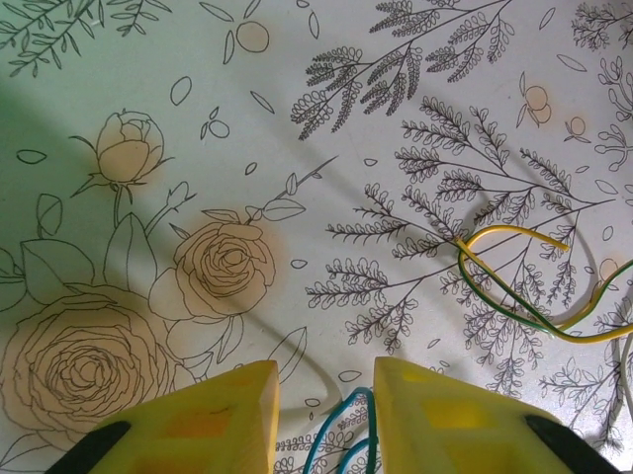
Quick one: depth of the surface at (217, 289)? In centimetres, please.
10.4 centimetres
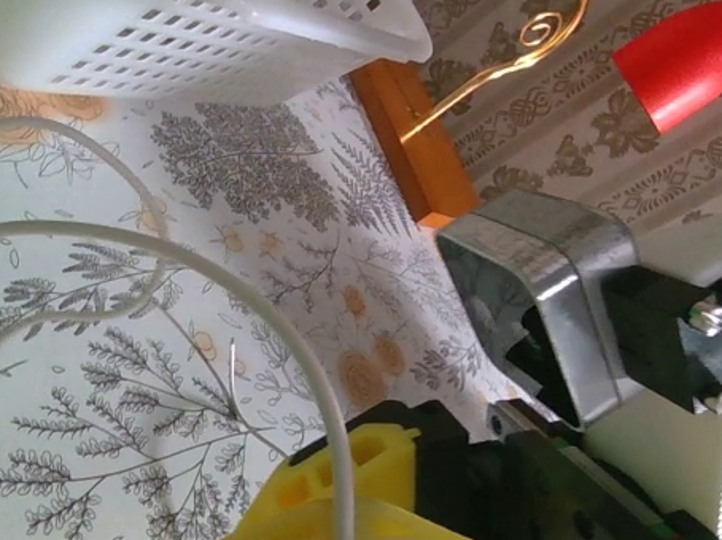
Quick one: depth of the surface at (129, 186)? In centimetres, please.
27.5 centimetres
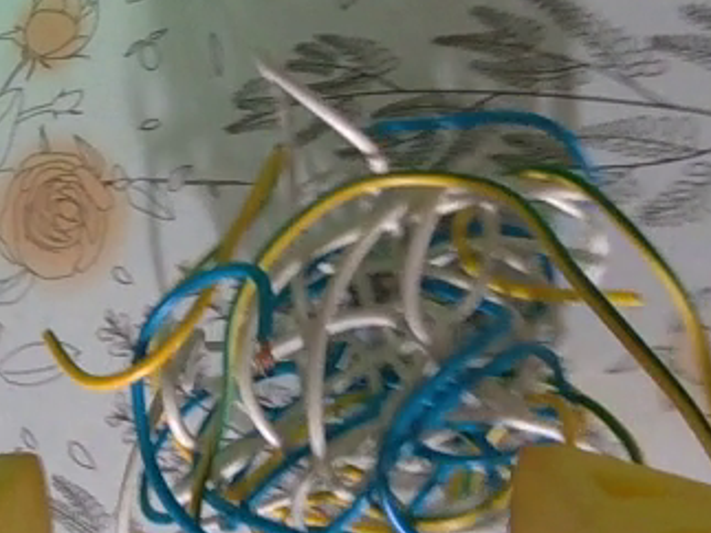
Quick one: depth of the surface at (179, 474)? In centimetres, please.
16.3 centimetres
